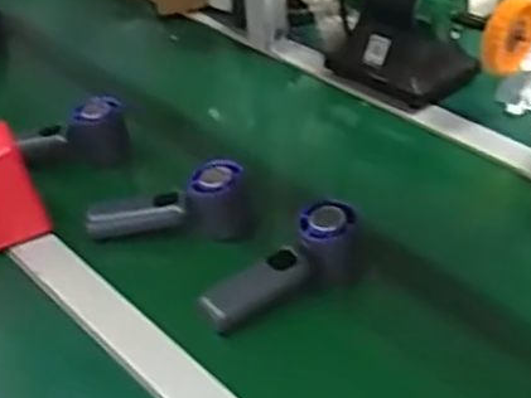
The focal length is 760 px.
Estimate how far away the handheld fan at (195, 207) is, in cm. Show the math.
Edges: (86, 211), (253, 211)
True span ≈ 15.6 cm
Span in the image = 253 − 86 = 167 px
Depth = focal length × true span ÷ span in the image = 760 × 15.6 ÷ 167 = 71.0 cm
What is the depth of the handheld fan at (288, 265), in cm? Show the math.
Edges: (215, 331), (356, 213)
True span ≈ 15.8 cm
Span in the image = √((356 − 215)² + (331 − 213)²) = 184 px
Depth = focal length × true span ÷ span in the image = 760 × 15.8 ÷ 184 = 65.3 cm
